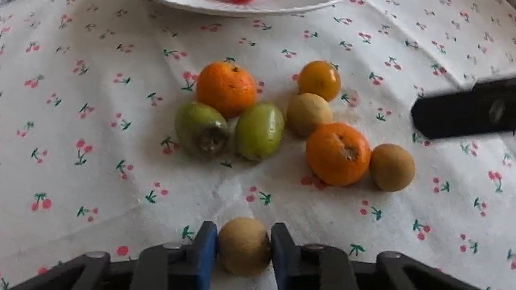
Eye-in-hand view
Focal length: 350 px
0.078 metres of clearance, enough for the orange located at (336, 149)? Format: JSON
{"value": true}
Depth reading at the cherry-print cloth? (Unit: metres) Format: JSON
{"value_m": 0.201}
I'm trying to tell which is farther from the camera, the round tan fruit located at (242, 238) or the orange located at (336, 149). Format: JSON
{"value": "orange"}
